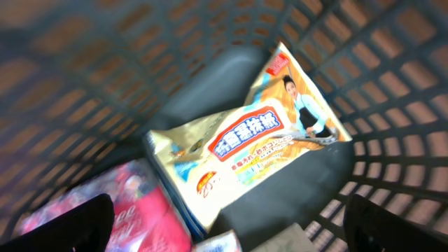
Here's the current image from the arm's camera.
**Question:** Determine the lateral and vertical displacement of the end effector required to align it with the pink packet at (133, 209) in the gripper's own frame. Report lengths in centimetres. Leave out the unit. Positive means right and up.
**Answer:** (-9.1, -10.2)

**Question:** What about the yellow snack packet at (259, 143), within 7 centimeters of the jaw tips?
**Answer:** No.

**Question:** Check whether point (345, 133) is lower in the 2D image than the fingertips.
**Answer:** No.

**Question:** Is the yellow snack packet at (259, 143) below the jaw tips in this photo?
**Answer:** No.

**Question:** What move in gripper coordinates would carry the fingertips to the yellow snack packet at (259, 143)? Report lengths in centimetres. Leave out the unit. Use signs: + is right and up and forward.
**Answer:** (3.8, -5.5, 14.8)

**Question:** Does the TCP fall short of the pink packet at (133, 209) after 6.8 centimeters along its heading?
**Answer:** Yes.

